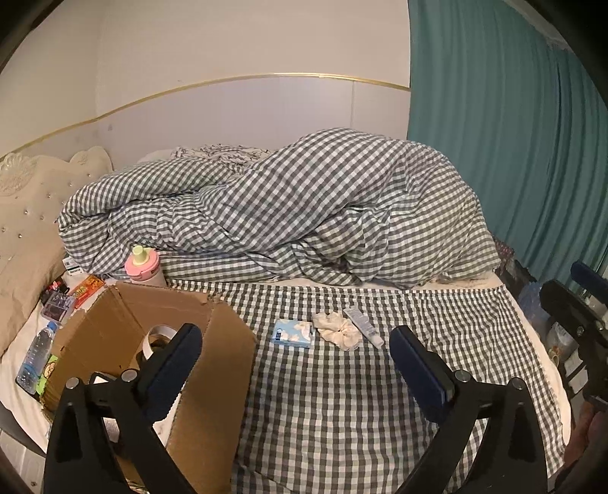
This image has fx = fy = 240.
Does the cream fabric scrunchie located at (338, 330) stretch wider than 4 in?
no
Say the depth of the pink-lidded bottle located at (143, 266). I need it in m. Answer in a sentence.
The pink-lidded bottle located at (143, 266) is at a depth of 0.415 m.
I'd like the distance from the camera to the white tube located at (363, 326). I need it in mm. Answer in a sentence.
The white tube located at (363, 326) is at a depth of 445 mm.
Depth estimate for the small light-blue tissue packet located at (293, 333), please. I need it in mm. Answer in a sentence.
In camera coordinates, the small light-blue tissue packet located at (293, 333) has a depth of 421 mm.
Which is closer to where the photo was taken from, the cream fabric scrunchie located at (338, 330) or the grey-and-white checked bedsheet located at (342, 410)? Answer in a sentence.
Comparing how far the cream fabric scrunchie located at (338, 330) and the grey-and-white checked bedsheet located at (342, 410) are from the camera, the nearer is the grey-and-white checked bedsheet.
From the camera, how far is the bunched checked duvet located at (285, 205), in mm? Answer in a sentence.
In camera coordinates, the bunched checked duvet located at (285, 205) has a depth of 469 mm.
